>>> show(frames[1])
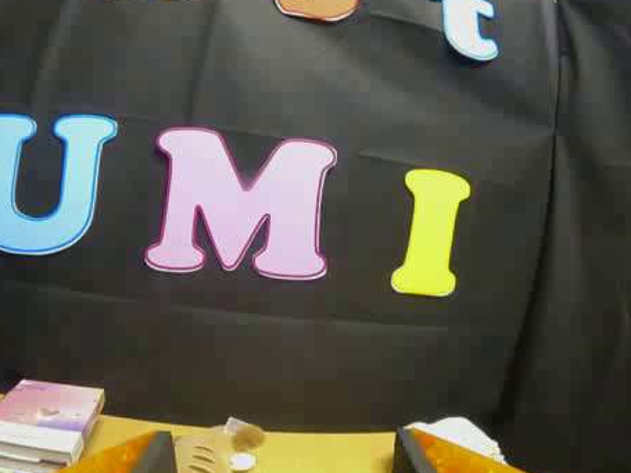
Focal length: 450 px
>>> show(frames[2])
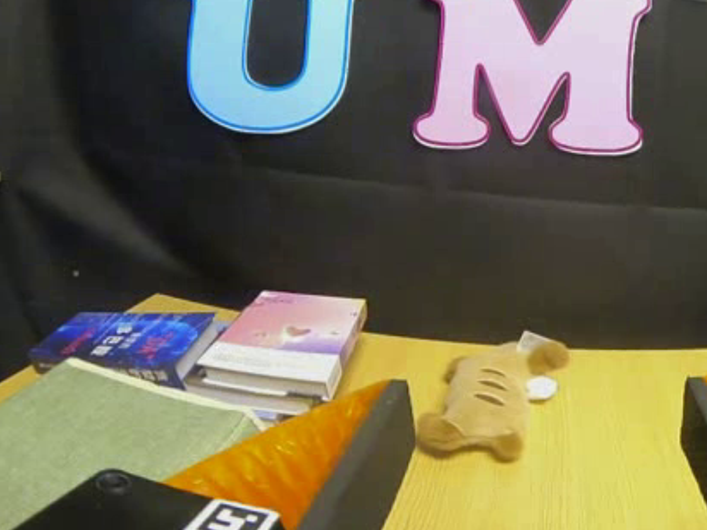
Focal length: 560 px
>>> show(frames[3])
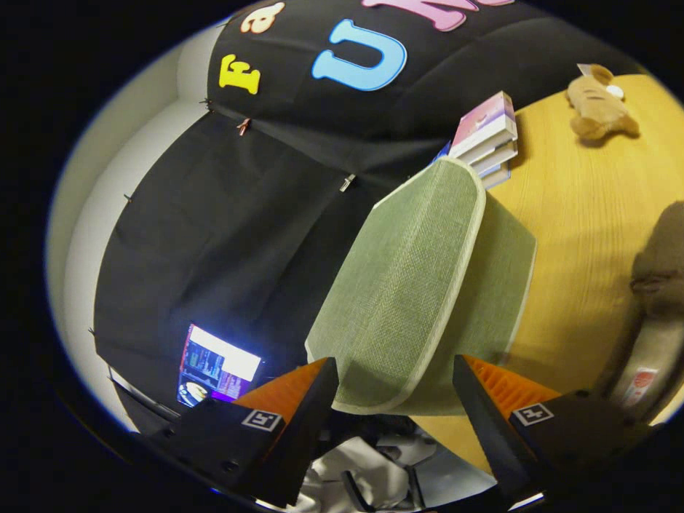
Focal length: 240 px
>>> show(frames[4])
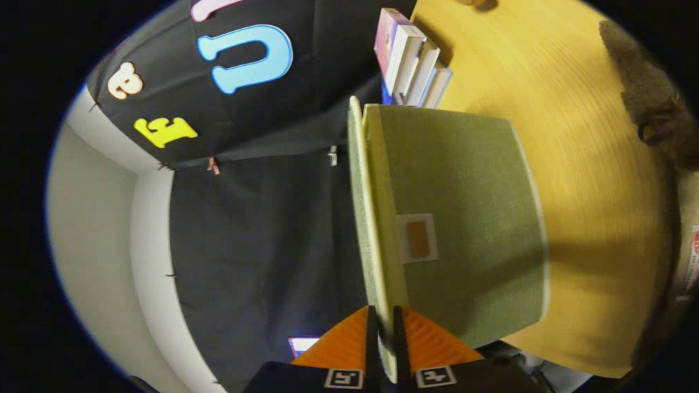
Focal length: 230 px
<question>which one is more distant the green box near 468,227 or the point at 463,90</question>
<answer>point at 463,90</answer>
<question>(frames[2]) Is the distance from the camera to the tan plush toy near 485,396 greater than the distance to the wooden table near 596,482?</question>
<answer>Yes</answer>
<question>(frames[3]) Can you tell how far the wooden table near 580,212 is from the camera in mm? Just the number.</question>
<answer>176</answer>
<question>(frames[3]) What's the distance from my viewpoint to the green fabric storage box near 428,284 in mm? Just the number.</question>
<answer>148</answer>
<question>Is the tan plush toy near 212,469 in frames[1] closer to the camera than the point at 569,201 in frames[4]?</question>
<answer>No</answer>
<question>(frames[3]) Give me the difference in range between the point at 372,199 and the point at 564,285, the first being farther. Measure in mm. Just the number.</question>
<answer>963</answer>
